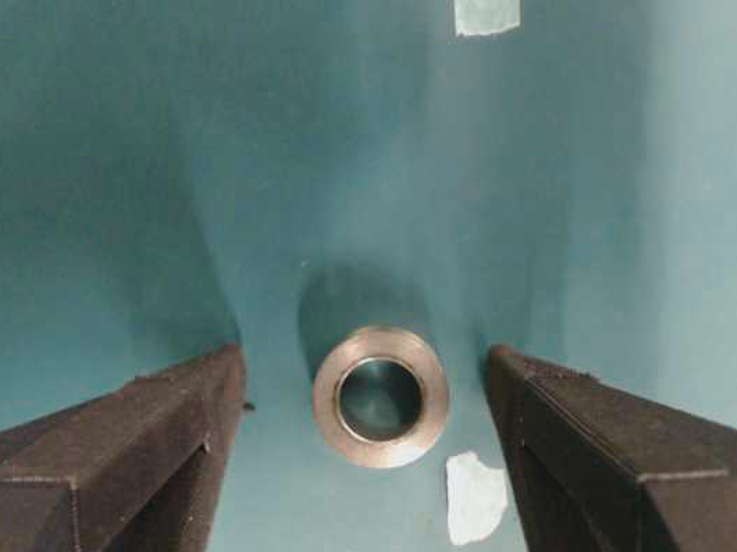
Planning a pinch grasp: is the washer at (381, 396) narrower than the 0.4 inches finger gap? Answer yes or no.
No

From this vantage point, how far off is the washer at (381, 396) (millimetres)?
That's 160 millimetres.

